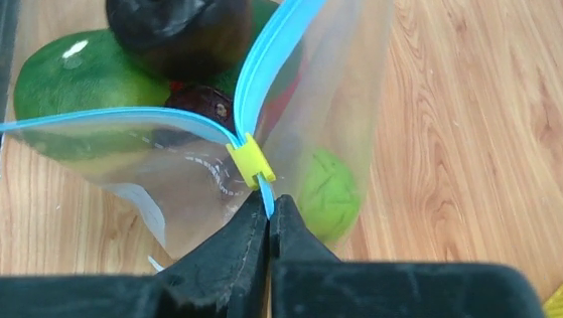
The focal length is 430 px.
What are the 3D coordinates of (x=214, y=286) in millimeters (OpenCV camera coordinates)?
(-11, 21, 73)

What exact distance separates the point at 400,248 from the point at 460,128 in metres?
0.162

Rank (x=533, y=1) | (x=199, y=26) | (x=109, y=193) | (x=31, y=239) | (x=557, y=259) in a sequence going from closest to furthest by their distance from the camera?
(x=199, y=26)
(x=31, y=239)
(x=109, y=193)
(x=557, y=259)
(x=533, y=1)

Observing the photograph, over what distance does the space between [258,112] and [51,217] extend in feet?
0.733

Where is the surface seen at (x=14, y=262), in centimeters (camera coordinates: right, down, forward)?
(-16.9, 6.6, 27.7)

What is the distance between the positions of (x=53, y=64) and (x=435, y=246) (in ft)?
1.090

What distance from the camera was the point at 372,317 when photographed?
0.107 feet

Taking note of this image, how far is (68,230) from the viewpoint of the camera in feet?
0.965

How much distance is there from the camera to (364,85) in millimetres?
420

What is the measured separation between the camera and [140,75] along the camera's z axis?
0.188 meters

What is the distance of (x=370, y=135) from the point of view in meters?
0.404

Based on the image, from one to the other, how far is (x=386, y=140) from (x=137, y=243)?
24.1cm

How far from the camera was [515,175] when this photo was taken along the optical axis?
1.490ft

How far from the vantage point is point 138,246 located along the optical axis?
12.01 inches

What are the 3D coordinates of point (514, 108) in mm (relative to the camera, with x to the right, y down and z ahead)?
(273, -60, 496)

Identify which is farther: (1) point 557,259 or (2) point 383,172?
(1) point 557,259

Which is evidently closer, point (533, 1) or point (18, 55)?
point (18, 55)

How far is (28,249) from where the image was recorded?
0.282m

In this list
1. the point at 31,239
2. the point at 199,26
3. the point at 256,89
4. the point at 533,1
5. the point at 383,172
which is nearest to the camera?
the point at 256,89

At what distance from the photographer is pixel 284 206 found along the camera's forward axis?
0.409ft

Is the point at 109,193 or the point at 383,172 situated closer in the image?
the point at 109,193

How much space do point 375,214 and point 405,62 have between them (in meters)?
0.183

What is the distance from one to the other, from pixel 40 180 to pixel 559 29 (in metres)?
0.663
